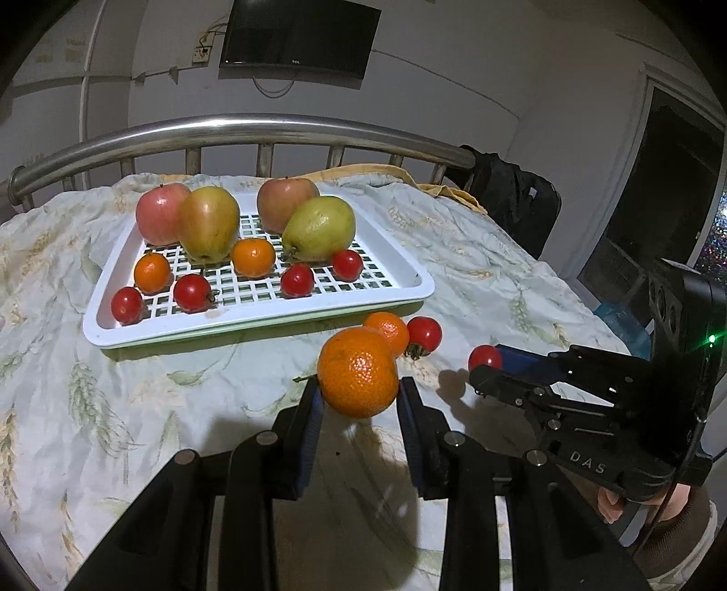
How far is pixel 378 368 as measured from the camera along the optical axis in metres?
0.10

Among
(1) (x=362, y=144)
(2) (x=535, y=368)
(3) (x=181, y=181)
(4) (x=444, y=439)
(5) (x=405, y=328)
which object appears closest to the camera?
(4) (x=444, y=439)

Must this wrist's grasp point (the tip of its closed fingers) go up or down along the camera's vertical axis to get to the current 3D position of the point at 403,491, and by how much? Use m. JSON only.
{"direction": "down", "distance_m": 0.075}

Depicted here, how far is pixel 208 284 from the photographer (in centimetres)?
20.2

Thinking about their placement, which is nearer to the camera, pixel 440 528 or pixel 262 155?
pixel 440 528

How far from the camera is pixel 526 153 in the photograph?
170.3 centimetres

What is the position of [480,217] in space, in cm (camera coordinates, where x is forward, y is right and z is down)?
(57.3, 28.0, -22.1)

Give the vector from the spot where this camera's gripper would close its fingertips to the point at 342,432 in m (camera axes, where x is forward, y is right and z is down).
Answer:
(0.039, -0.011, 0.042)

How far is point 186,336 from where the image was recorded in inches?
6.37

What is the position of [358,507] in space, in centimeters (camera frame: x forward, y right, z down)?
(13.2, 0.0, 11.1)

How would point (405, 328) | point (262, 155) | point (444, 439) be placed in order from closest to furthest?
point (444, 439) < point (405, 328) < point (262, 155)

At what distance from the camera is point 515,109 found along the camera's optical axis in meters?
1.55

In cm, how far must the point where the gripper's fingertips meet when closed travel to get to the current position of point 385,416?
7.0

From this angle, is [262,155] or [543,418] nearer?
[543,418]

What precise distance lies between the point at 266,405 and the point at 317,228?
165mm

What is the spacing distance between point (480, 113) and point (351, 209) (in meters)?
2.05

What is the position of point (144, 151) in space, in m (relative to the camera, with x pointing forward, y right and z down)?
(0.314, -0.373, -0.282)

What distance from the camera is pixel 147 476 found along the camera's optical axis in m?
0.11

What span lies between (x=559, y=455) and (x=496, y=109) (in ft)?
7.76

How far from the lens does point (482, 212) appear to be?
2.007ft

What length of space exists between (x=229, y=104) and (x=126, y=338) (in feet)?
4.87

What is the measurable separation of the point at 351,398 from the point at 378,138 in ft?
1.82

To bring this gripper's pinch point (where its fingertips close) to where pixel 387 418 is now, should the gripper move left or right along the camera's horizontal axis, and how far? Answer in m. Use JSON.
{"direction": "right", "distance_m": 0.020}

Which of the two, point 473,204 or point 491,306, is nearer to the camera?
point 491,306

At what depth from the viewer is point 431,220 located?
0.47 meters

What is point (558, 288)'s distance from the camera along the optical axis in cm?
42.1

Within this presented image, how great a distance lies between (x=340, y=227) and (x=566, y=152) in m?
2.20
